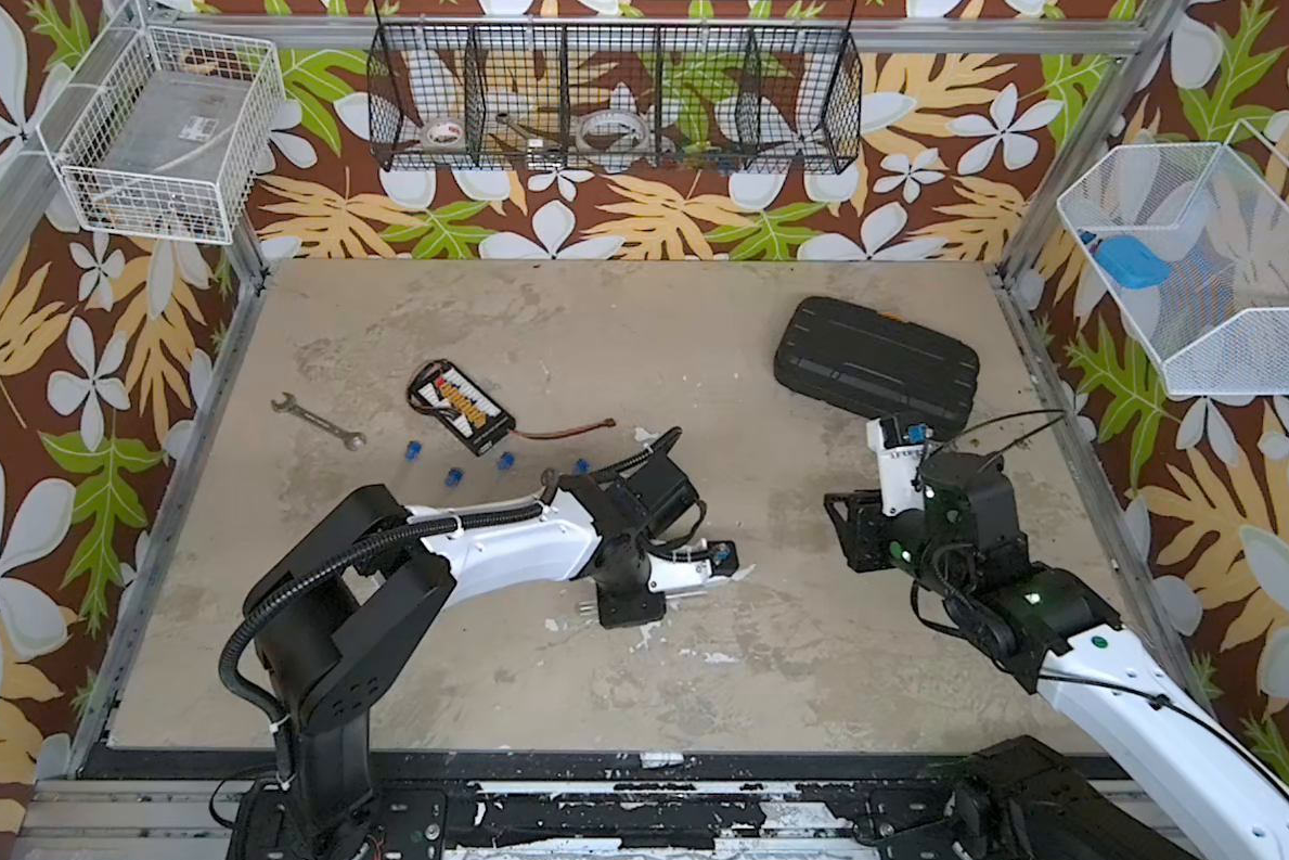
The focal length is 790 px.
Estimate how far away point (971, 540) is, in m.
0.617
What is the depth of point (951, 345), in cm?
106.1
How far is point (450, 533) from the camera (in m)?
0.521
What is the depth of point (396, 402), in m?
1.072
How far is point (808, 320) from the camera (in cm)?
108.1
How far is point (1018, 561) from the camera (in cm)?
62.2
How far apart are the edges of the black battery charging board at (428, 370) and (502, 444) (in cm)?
14.6
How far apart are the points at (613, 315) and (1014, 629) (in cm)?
71.1
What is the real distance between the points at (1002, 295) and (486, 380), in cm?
80.3
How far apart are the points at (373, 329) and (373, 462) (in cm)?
22.4
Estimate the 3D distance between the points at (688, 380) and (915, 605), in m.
0.451
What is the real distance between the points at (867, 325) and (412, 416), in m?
0.623
